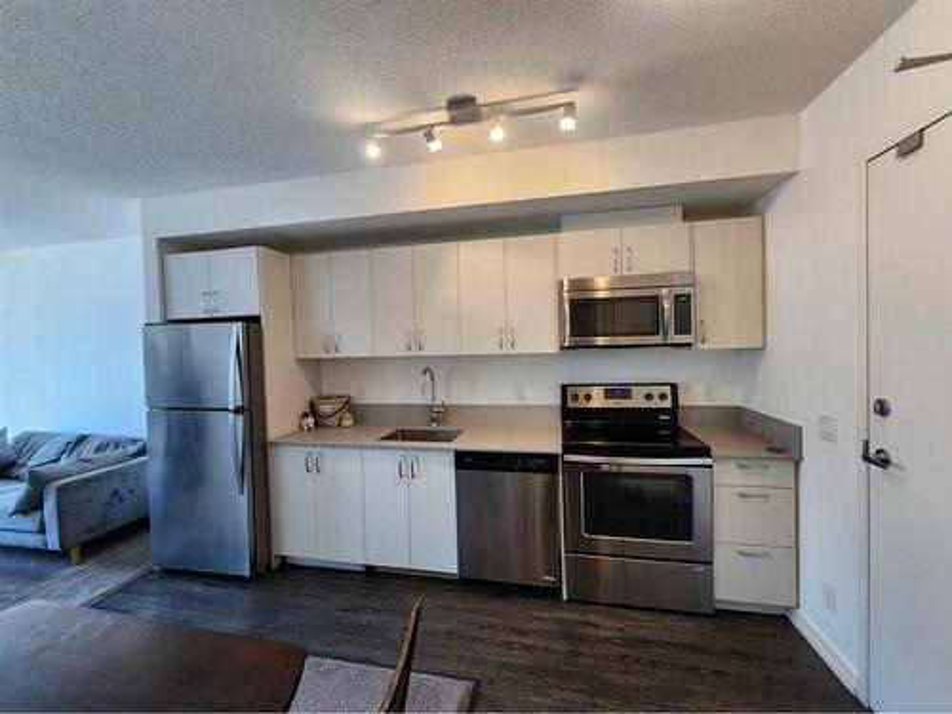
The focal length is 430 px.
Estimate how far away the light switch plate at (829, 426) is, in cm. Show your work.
Edge pixels: (827, 413), (828, 442)
Physical size ≈ 12.8 cm
Size in the image = √((828 - 827)² + (442 - 413)²) = 29 px
Depth = focal length · physical size / size in the image = 430 · 12.8 / 29 = 189.8 cm
